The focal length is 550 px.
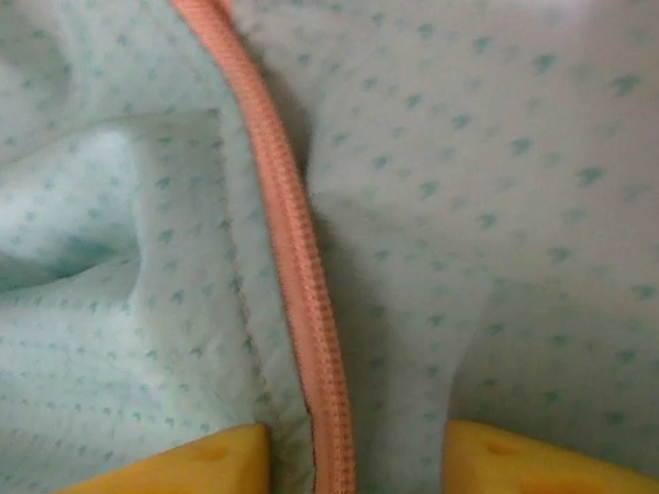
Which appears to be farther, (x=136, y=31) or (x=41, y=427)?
(x=41, y=427)

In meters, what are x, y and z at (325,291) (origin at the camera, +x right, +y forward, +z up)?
(-0.001, 0.093, -0.008)

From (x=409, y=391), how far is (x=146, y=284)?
4.9 cm

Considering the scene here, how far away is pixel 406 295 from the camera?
0.291ft

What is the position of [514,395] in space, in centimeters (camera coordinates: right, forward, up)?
(2.9, 8.5, -2.3)

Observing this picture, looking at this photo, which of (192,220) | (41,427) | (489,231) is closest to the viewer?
(489,231)

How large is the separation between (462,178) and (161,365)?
0.061m

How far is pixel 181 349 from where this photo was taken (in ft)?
0.312

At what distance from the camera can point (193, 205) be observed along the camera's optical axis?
0.321 ft

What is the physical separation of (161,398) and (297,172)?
50mm

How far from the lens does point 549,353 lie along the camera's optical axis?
0.265 ft

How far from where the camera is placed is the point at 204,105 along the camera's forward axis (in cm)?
10.3

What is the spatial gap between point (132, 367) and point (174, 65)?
0.058 m

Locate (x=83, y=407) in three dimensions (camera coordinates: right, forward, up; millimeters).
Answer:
(-54, 121, -35)

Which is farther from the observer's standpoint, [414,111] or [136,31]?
[136,31]

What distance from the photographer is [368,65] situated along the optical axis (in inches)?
3.29

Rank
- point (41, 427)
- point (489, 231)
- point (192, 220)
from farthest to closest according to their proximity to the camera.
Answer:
point (41, 427) → point (192, 220) → point (489, 231)

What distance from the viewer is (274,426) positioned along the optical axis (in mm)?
93

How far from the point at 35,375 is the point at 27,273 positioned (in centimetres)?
2.4

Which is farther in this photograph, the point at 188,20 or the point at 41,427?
the point at 41,427

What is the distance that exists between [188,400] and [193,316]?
0.056ft

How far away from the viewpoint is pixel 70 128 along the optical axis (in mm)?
122

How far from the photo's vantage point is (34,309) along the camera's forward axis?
11.8 cm
